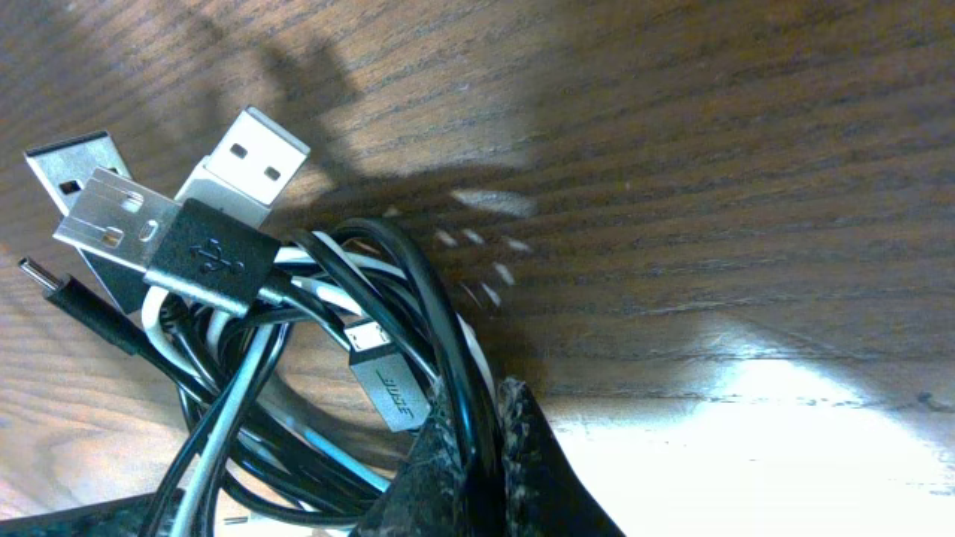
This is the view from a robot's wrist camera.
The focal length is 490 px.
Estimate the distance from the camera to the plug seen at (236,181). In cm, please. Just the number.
8.3
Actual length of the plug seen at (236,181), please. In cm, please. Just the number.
1.8
